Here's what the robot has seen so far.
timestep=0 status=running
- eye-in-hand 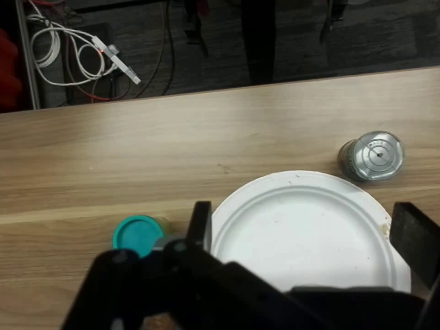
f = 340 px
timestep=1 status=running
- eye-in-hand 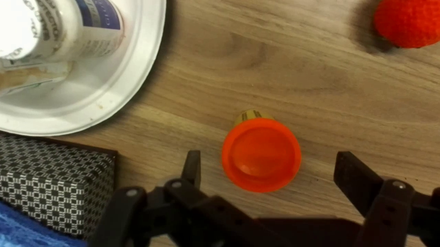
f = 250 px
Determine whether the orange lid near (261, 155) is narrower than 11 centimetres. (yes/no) Yes
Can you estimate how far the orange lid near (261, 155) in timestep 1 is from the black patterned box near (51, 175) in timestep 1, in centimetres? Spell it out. Fourteen centimetres
